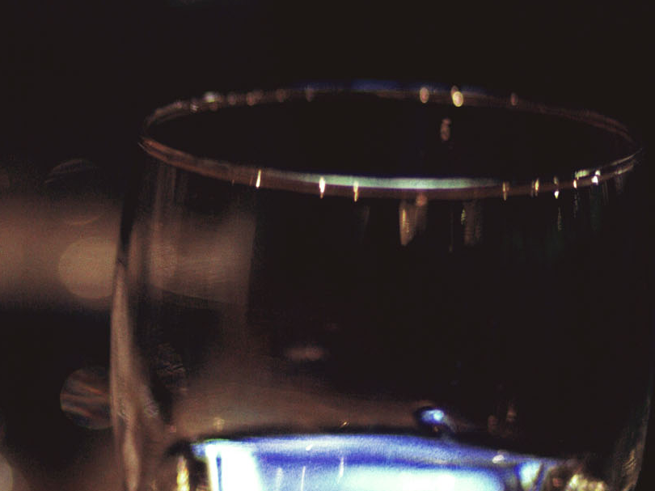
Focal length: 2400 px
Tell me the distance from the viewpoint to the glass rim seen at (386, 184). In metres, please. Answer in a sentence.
The distance between the lens and the glass rim seen at (386, 184) is 0.326 m.
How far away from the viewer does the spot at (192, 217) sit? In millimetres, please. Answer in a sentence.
The camera sees the spot at (192, 217) at a depth of 334 mm.
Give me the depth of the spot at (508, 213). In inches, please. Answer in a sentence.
The camera is separated from the spot at (508, 213) by 12.7 in.
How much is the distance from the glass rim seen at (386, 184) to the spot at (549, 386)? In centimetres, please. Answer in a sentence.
Measured point to point, the glass rim seen at (386, 184) and the spot at (549, 386) are 3.6 cm apart.
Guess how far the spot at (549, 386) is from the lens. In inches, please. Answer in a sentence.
The camera is separated from the spot at (549, 386) by 13.0 in.
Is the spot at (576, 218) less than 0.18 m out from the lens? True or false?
false
